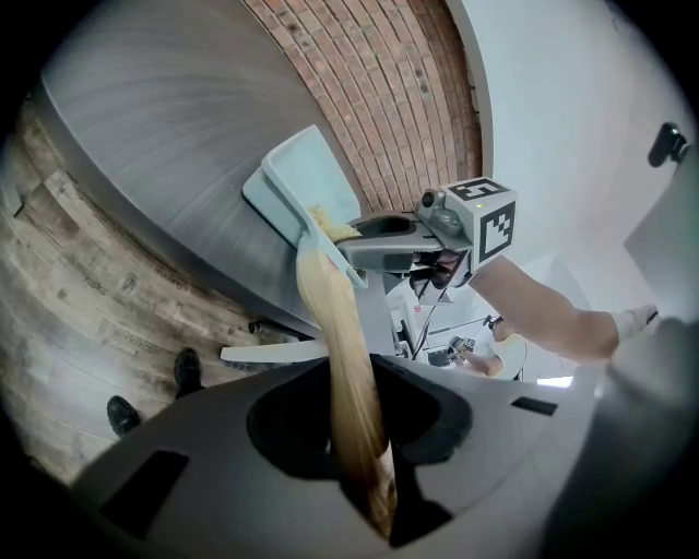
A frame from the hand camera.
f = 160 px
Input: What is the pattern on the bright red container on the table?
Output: The container is pale blue, not red.
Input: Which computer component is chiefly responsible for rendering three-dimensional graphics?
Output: The graphics processing unit (GPU)
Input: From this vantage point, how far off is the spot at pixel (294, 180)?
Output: Close to 6.3 inches.
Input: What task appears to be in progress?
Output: Handling yellowish bits in a container
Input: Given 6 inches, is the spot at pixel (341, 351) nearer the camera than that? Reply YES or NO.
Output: YES
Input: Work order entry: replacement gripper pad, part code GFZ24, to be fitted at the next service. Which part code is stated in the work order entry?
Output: GFZ24
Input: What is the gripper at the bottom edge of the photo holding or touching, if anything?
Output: It appears to be holding a long, beige object that extends forward from its jaws.
